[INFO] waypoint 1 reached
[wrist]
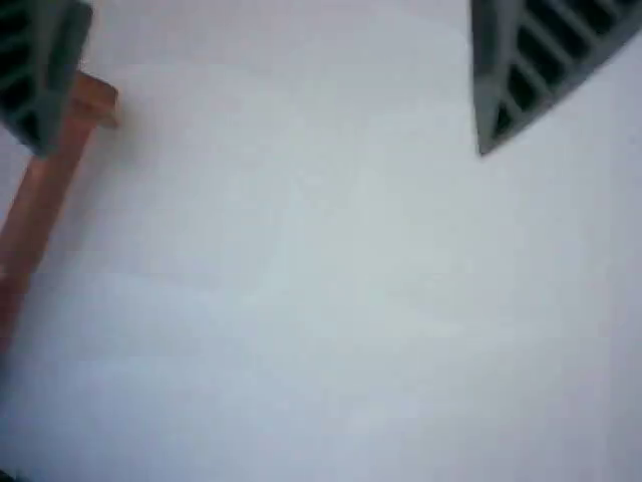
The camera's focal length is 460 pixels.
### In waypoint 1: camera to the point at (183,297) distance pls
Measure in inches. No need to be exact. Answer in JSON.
{"estimate_in": 9}

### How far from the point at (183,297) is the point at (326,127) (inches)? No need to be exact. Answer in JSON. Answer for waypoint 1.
{"estimate_in": 4}

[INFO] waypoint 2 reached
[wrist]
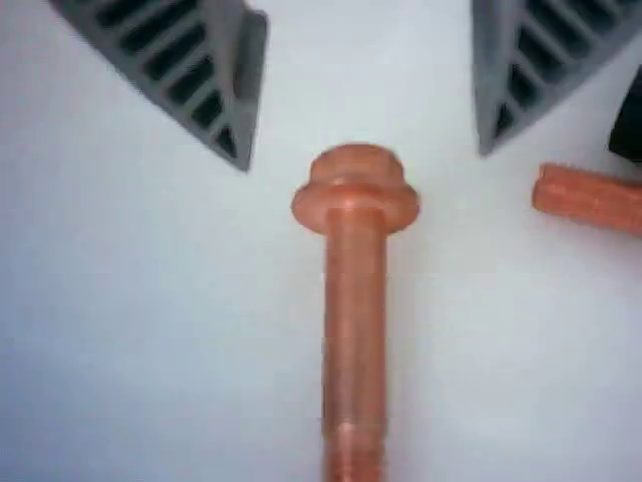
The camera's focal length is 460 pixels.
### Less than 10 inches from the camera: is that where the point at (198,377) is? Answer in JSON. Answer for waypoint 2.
{"estimate": true}

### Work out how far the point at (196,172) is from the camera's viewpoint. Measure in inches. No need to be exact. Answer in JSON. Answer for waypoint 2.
{"estimate_in": 6}

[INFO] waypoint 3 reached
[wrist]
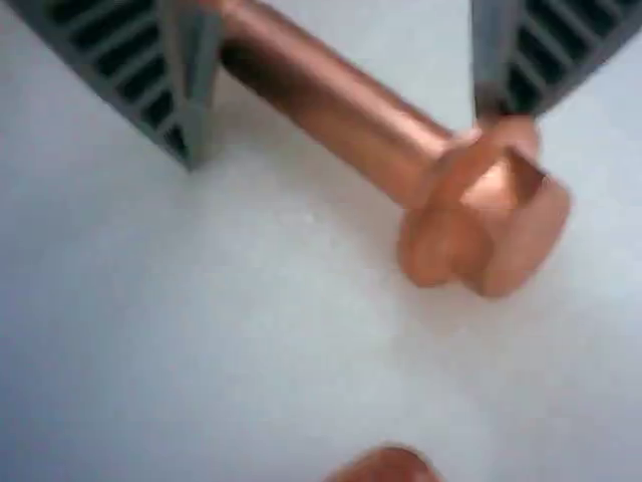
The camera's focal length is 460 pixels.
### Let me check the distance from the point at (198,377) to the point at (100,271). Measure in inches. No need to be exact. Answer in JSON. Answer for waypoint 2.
{"estimate_in": 3}

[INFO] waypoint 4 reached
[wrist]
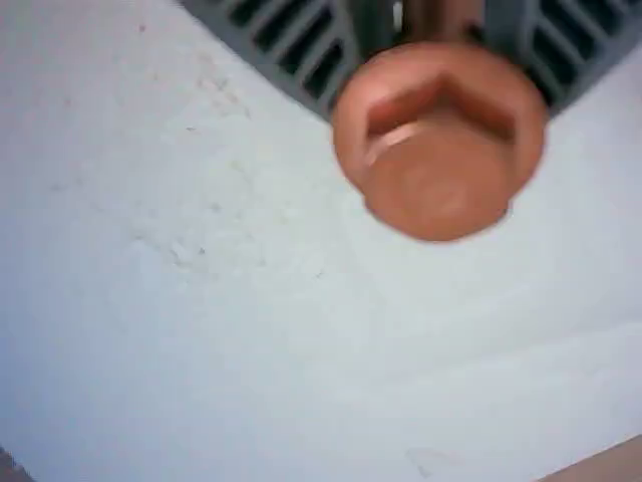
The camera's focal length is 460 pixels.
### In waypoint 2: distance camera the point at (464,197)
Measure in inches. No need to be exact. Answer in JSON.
{"estimate_in": 7}

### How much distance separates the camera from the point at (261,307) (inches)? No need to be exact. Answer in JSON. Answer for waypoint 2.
{"estimate_in": 8}

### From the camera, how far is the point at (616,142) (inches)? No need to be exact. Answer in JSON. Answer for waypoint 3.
{"estimate_in": 4}

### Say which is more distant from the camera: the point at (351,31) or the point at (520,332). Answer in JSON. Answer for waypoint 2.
{"estimate": "point at (520,332)"}

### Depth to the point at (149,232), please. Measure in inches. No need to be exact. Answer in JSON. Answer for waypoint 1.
{"estimate_in": 9}

